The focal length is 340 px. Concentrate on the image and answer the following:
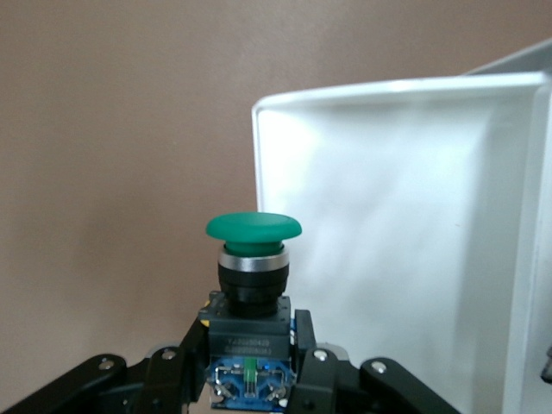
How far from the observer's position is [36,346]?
374 mm

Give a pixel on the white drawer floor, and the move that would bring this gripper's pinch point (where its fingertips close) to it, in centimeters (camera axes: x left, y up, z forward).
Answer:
(388, 234), offset (-8.6, 4.2, 6.4)

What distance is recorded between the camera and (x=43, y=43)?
11.63 inches

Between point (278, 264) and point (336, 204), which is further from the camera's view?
point (336, 204)

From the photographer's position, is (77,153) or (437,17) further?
(77,153)

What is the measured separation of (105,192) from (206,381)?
0.250 m

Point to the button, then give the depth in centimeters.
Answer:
(254, 285), 13.3 centimeters

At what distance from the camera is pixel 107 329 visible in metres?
0.359

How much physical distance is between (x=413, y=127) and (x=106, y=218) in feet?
0.950

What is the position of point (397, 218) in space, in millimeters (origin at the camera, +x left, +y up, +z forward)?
(-80, -7, 224)

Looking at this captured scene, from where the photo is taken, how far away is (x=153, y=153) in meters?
0.311

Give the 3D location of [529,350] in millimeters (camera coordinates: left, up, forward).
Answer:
(-159, -90, 209)

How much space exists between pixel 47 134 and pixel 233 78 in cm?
18.8

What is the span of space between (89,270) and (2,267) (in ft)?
0.324

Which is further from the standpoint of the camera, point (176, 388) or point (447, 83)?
point (447, 83)

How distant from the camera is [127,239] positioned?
1.093ft

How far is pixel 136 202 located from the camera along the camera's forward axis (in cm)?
32.3

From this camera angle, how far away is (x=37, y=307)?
362 millimetres

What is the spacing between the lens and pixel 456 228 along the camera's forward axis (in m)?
0.217
